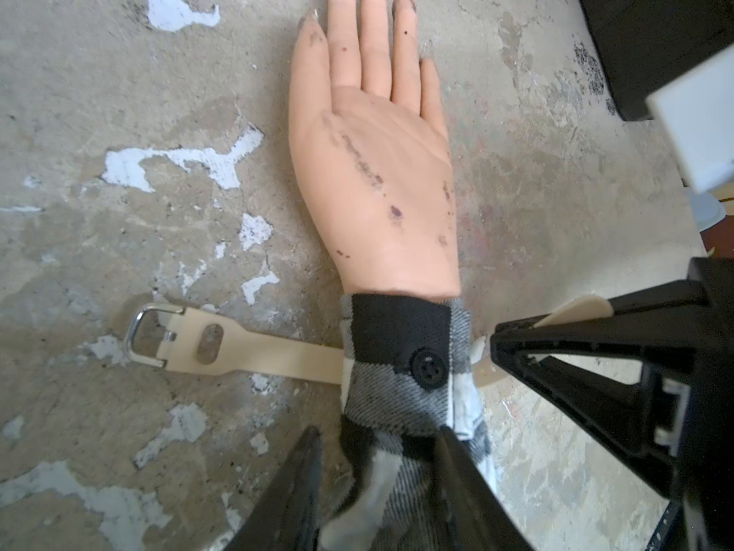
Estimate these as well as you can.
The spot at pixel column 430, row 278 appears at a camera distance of 0.118 m.
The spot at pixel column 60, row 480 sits 0.101 m from the camera.
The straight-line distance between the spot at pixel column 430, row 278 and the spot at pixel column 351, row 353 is 0.040 m.
